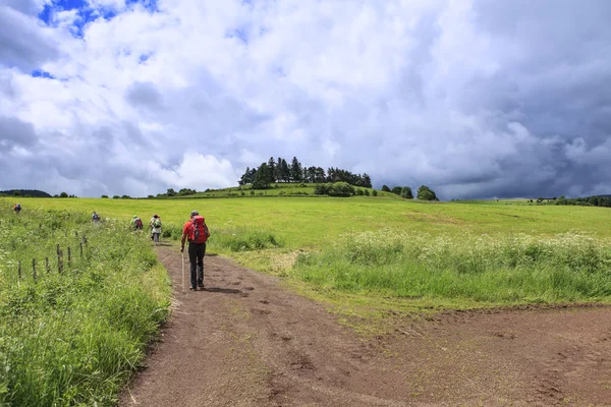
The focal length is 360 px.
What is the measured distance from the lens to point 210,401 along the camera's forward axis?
17.1 feet

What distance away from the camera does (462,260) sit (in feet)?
48.0

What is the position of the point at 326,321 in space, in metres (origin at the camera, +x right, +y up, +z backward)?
(0.51, -2.90, -8.97)

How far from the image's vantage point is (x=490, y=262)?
1452cm

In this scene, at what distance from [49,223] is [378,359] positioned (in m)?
28.0

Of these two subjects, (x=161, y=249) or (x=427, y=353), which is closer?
(x=427, y=353)

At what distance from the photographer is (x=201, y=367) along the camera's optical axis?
20.5 feet

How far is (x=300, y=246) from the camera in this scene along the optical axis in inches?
1097

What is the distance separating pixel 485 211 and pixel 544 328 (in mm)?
63034

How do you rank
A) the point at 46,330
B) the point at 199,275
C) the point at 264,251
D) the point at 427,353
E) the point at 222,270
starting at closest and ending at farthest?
the point at 46,330 < the point at 427,353 < the point at 199,275 < the point at 222,270 < the point at 264,251

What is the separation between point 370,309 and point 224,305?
13.2ft

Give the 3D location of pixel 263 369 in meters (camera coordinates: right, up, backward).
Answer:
(-0.72, -2.83, -6.18)

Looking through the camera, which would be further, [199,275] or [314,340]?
[199,275]

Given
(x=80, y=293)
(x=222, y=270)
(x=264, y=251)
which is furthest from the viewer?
(x=264, y=251)

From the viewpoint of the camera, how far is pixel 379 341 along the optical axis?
7.73 metres

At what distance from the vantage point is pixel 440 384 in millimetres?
5930

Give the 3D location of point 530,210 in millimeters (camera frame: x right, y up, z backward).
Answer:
(43656, -1287, -70688)

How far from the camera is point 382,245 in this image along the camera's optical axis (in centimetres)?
1689

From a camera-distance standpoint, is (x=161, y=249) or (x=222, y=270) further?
(x=161, y=249)

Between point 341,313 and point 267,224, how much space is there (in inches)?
1416

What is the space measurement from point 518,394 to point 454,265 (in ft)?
29.7

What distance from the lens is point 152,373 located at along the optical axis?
6.03 metres

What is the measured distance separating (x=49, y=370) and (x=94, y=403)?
0.78 metres
